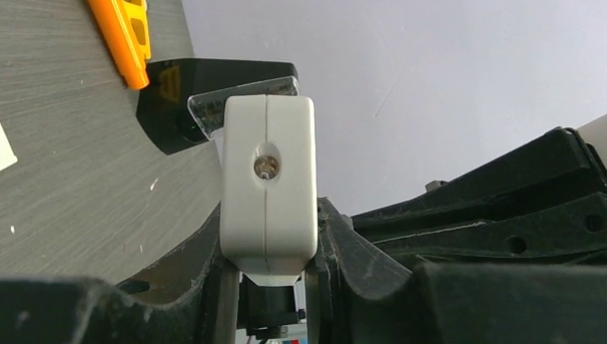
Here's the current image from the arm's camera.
The spot at pixel (x=321, y=277) lies at roughly 9.0 centimeters from the camera.
The spot at pixel (x=62, y=34) lies at roughly 40.3 centimeters from the camera.
The spot at pixel (x=606, y=165) lies at roughly 21.0 centimeters from the camera.
The spot at pixel (x=0, y=150) lies at roughly 30.9 centimeters from the camera.
The spot at pixel (x=140, y=58) lies at roughly 49.9 centimeters from the camera.
The spot at pixel (x=278, y=129) lies at roughly 9.1 centimeters from the camera.
The distance from the spot at pixel (x=140, y=58) to the spot at pixel (x=0, y=150) is 22.6 centimeters.
